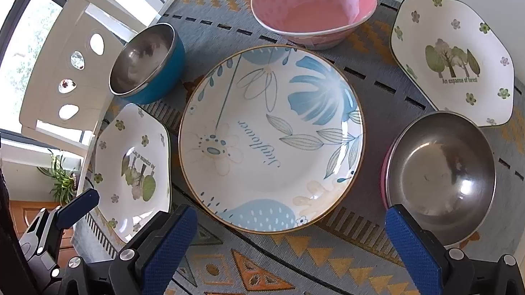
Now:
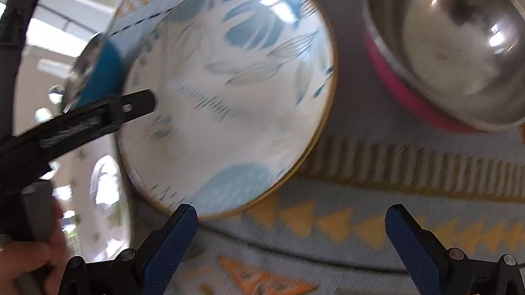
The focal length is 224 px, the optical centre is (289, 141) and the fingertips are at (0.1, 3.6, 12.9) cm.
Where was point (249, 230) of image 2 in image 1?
[262, 242]
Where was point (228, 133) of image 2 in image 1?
[268, 176]
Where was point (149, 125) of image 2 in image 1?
[203, 139]
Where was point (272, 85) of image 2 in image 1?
[312, 156]
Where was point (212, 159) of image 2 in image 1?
[251, 189]
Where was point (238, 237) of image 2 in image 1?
[252, 243]
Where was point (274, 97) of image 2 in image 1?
[310, 166]
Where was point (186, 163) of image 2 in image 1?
[229, 184]
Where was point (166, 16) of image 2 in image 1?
[239, 43]
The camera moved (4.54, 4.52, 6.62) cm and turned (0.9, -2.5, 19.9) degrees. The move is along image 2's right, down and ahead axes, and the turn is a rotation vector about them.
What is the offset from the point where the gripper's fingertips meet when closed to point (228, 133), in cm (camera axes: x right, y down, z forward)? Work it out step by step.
Match in image 1: (268, 176)
Lens distortion: small
With the camera's turn undone = (268, 176) rotated by (-0.9, 2.5, -19.9) degrees = (291, 183)
Disparity in x = 291 - 228 = 63 px
Pixels from centre = 291 - 289 = 2 px
Depth = (focal length · move right - pixels from centre · move ahead) / disparity = (224 · 4.54 - 2 · 6.62) / 63 = (1016.96 - 13.24) / 63 = 1003.72 / 63 = 15.9 cm
Right of the camera = (x - centre x) · depth / focal length = (228 - 289) · 15.9 / 224 = -4.3 cm
Down from the camera = (y - centre y) · depth / focal length = (133 - 141) · 15.9 / 224 = -0.6 cm
From the fingertips = (right, down, depth) - fingertips = (-4.3, -0.6, 15.9) - (0.1, 3.6, 12.9) = (-4.4, -4.2, 3.0) cm
Would closing now pinch that exact spot? no
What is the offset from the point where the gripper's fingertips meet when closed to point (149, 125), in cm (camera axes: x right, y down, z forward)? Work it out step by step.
Match in image 1: (203, 139)
Lens distortion: too large to triangulate
Estimated depth ≈ 18.1 cm
Right of the camera ≈ -13.3 cm
Down from the camera ≈ -1.5 cm
From the fingertips = (right, down, depth) - fingertips = (-13.3, -1.5, 18.1) - (0.1, 3.6, 12.9) = (-13.4, -5.1, 5.2) cm
Would closing now pinch that exact spot? no
